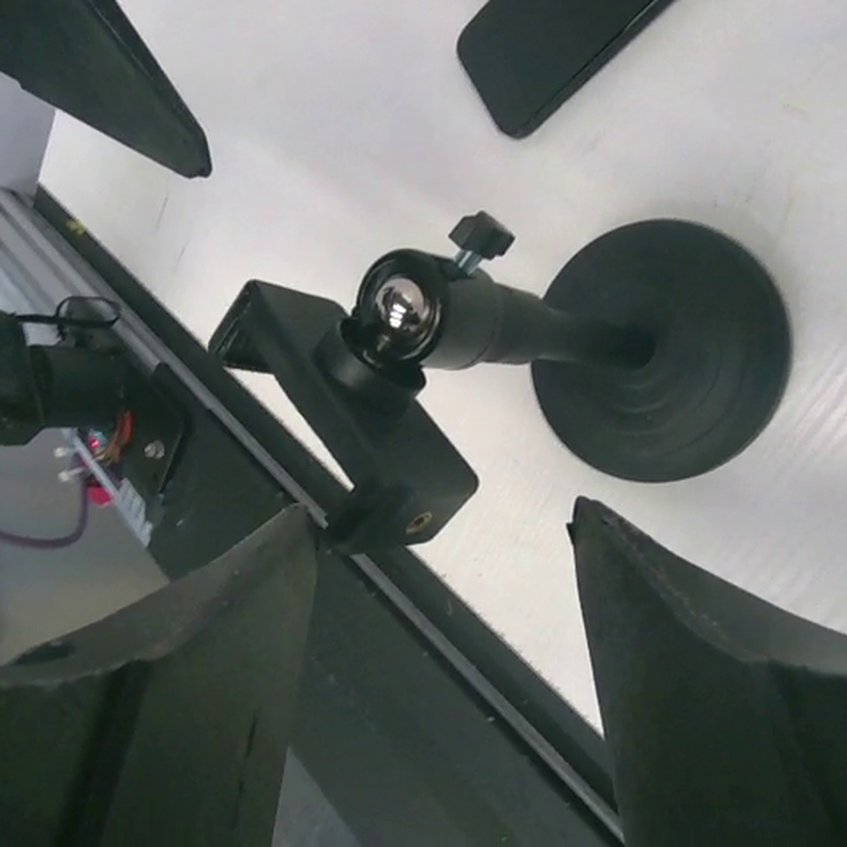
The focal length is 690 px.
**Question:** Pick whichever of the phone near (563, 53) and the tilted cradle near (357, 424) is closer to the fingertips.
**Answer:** the tilted cradle

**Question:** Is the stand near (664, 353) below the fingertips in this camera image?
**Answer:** no

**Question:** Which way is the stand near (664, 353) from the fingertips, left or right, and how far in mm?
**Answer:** right by 90 mm

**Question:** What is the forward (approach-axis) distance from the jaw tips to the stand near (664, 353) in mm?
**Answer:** 127 mm

